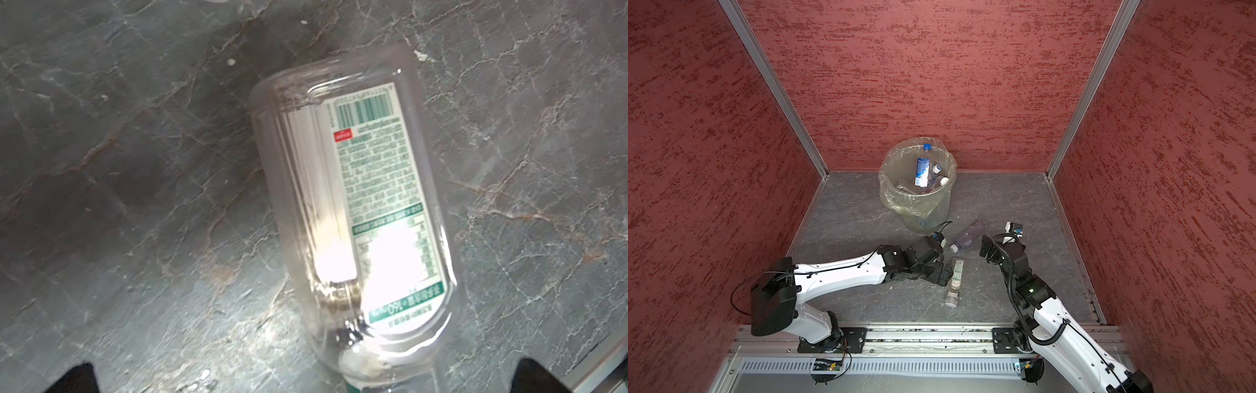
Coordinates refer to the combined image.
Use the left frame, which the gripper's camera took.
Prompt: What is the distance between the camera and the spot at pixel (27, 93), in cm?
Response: 15.7

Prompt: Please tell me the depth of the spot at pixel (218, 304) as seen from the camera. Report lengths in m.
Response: 0.187

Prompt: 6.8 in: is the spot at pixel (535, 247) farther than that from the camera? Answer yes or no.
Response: Yes

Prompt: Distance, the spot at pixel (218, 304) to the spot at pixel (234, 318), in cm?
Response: 0.9

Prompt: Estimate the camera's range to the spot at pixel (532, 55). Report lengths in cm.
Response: 22.7

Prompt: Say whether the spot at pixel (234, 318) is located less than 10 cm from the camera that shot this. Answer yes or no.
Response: No

